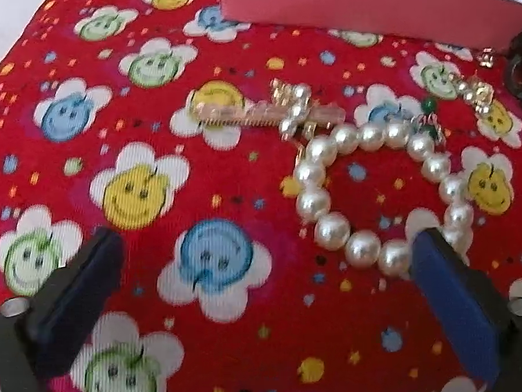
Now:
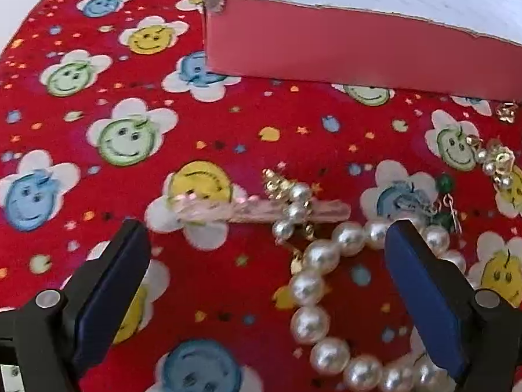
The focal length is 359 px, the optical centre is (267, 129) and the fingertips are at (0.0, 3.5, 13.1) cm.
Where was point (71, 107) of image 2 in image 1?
[102, 47]
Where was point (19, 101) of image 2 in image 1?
[54, 46]
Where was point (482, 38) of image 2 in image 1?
out of view
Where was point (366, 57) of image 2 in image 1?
[357, 6]
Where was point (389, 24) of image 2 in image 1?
out of view
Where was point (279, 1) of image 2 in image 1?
out of view
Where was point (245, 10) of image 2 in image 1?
out of view
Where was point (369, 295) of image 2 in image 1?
[364, 188]
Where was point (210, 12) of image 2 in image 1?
out of view
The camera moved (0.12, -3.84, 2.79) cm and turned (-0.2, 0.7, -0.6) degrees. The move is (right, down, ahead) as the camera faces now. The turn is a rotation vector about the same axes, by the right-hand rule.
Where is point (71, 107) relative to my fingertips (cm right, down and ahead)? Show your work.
Same point in image 1: (102, 47)
Lens distortion: too large to triangulate
Estimated depth ≈ 16.3 cm
Right of the camera ≈ -10.0 cm
Down from the camera ≈ -1.1 cm
From the fingertips = (right, down, depth) - fingertips = (-10.0, -1.1, 16.3) - (0.0, 3.5, 13.1) = (-10.0, -4.6, 3.2) cm
Would closing now pinch that exact spot? no
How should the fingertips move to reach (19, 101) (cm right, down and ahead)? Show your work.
Same point in image 1: (54, 46)
Lens distortion: too large to triangulate
Estimated depth ≈ 16.2 cm
Right of the camera ≈ -13.6 cm
Down from the camera ≈ -1.5 cm
From the fingertips = (right, down, depth) - fingertips = (-13.6, -1.5, 16.2) - (0.0, 3.5, 13.1) = (-13.6, -5.0, 3.1) cm
Would closing now pinch that exact spot? no
